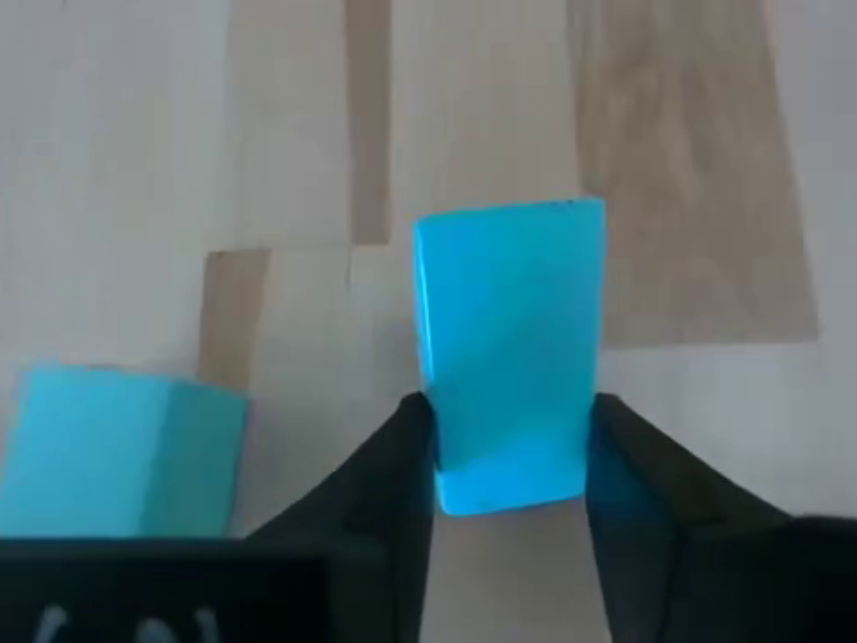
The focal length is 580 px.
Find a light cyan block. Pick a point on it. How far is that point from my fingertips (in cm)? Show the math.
Where the fingertips would meet: at (497, 424), depth ≈ 10.9 cm
Light cyan block: at (509, 259), depth ≈ 8.9 cm
Ahead = object depth − fingertip depth = 8.9 − 10.9 = -2.0 cm
Right of the fingertips ≈ 0.0 cm
Down from the fingertips ≈ -2.9 cm
Total distance = √(ahead² + right² + down²) = √((-2.0)² + 0.0² + (-2.9)²) = 3.5 cm
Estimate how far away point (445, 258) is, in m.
0.088
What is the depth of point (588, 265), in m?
0.090
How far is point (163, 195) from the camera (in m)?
0.140
